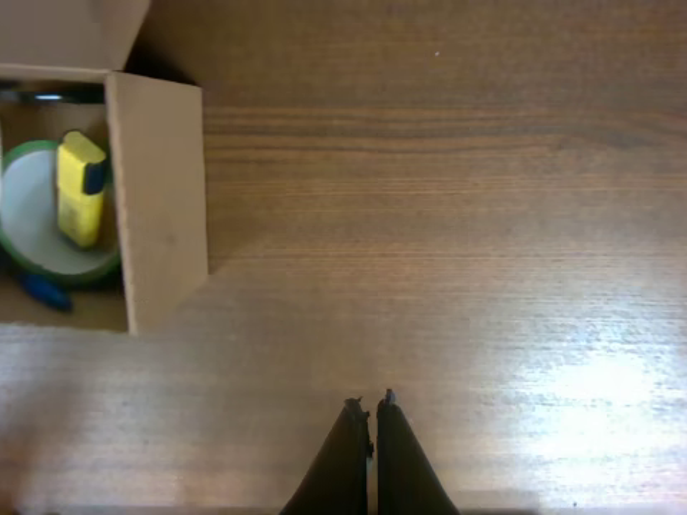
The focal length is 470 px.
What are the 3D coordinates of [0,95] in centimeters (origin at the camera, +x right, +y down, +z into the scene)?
(-22.0, -10.5, 31.2)

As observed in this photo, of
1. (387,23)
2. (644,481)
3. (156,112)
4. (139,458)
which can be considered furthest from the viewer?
(139,458)

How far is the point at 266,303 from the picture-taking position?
13.88 inches

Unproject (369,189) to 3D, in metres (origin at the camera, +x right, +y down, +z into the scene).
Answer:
(0.019, -0.047, 0.319)

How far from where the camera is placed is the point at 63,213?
12.11 inches

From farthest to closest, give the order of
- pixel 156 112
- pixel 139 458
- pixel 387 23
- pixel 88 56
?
pixel 139 458 → pixel 387 23 → pixel 156 112 → pixel 88 56

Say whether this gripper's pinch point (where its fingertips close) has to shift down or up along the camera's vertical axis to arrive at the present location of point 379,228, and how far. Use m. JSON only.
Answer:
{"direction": "up", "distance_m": 0.055}

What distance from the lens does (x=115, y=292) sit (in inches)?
11.88

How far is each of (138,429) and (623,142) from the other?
0.43 meters

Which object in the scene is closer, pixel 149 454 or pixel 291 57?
pixel 291 57

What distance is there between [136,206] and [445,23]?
212mm

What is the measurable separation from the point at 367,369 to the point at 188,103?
225mm

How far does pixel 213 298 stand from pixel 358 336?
0.11 meters

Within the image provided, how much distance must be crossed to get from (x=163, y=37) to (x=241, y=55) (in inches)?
2.04

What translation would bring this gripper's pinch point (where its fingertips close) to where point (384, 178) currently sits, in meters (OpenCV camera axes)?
(0.022, -0.089, 0.221)

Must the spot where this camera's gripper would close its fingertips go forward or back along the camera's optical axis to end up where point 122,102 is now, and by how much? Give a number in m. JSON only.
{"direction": "forward", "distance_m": 0.132}

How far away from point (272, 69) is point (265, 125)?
36mm

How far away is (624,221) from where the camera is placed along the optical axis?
11.98 inches

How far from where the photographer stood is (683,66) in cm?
27.4

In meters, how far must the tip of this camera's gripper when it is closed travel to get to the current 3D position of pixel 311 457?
0.32

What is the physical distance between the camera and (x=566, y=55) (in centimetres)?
28.1

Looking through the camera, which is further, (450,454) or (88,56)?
(450,454)

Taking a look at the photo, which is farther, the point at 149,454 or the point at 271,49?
the point at 149,454

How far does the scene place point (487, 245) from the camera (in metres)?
0.32

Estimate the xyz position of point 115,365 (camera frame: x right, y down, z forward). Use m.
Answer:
(-0.182, 0.087, 0.384)

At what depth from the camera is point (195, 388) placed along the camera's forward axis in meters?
0.38

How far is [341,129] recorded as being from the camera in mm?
310
